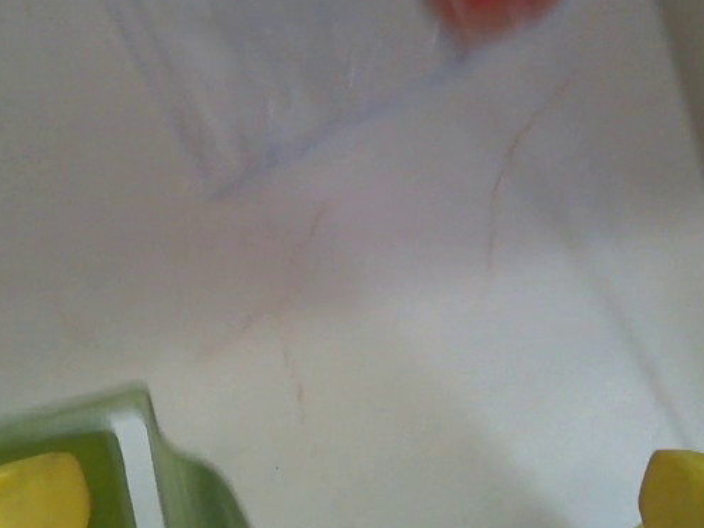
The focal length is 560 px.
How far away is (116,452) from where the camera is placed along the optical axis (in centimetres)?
17.0

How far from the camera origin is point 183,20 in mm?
214

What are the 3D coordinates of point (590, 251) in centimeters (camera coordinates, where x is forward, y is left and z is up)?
(35.4, -15.2, 0.8)

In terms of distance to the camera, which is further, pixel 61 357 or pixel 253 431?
pixel 253 431

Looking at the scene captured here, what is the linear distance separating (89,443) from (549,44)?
36.2 cm

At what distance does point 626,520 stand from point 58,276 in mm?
329

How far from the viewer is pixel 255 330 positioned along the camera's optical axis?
20.7cm

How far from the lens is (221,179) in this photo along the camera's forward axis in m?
0.21

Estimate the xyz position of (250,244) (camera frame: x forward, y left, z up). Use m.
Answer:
(0.213, 0.039, 0.008)

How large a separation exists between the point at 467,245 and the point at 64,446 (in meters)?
0.20

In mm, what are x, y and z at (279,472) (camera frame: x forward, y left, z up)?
(201, 27, -76)

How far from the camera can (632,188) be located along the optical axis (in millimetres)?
406

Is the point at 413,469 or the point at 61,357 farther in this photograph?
the point at 413,469

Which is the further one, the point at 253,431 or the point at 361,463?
the point at 361,463

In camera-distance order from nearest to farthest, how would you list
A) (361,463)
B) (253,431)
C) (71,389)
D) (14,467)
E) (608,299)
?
1. (14,467)
2. (71,389)
3. (253,431)
4. (361,463)
5. (608,299)

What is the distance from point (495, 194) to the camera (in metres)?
0.31

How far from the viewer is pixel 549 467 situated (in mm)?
289

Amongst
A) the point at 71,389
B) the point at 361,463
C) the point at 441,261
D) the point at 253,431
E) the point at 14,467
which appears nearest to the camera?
the point at 14,467

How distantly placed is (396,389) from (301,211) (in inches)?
3.41

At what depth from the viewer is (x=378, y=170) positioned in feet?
0.85

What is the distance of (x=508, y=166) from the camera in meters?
0.32

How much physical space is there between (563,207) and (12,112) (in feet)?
0.97

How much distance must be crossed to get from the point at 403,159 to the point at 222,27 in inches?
3.96
